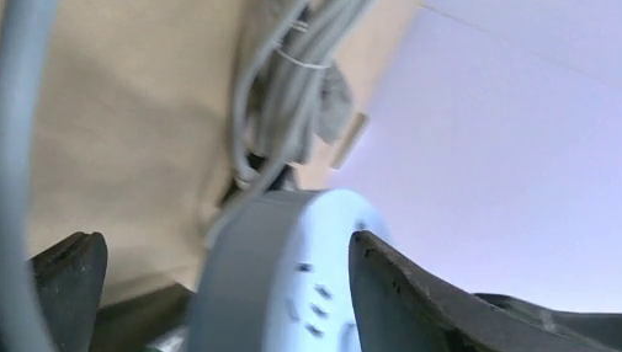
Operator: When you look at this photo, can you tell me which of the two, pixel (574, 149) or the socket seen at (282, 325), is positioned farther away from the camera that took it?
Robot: pixel (574, 149)
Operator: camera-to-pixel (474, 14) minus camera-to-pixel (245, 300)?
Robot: around 67.7 cm
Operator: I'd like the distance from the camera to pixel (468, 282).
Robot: around 82.0 cm
